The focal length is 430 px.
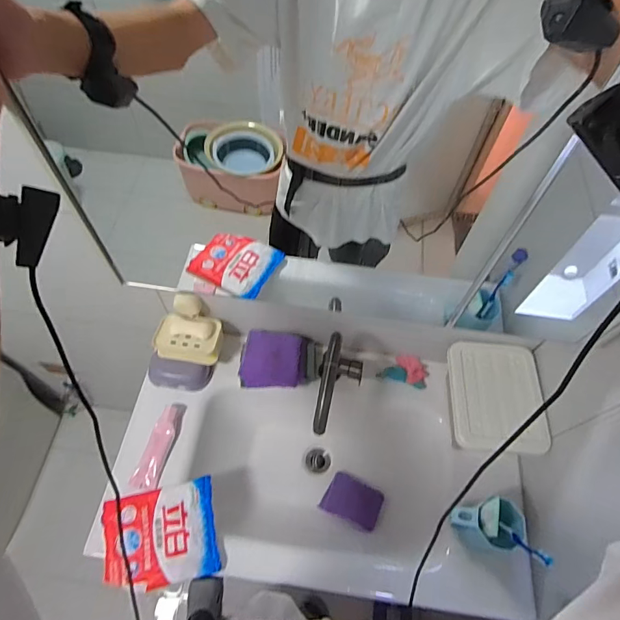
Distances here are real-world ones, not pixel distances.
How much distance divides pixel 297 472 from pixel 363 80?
81.9 cm

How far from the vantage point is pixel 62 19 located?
1.319ft

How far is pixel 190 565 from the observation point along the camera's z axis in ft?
2.46

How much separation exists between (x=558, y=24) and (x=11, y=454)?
72.03 inches

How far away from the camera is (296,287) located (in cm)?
109.5

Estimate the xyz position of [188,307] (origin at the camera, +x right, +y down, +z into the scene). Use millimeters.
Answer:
(-250, -5, 879)

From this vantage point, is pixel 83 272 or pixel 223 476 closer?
pixel 223 476

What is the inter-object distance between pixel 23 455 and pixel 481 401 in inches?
61.32

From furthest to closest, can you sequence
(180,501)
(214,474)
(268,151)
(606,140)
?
(268,151) > (214,474) > (180,501) > (606,140)

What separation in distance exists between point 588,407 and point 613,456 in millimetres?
81

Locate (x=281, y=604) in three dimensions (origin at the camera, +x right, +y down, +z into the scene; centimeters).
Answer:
(-4.3, 44.9, 65.0)

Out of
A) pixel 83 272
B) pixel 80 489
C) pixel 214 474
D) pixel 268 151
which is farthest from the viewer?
pixel 268 151

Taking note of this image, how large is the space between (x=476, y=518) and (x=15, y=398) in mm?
1483

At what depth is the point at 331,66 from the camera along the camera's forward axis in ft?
2.42

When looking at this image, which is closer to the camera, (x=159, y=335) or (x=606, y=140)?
(x=606, y=140)

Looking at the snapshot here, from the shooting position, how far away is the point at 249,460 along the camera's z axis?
97.1 cm

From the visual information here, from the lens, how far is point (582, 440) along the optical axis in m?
0.70

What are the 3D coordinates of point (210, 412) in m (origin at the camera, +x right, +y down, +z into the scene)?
(-0.220, 0.225, 0.938)

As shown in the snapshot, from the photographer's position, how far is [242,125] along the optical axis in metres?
2.06

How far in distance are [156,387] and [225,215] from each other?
1.56m

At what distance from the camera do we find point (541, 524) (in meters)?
0.79

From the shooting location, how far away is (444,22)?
2.121 ft

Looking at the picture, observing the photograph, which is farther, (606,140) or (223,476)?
(223,476)
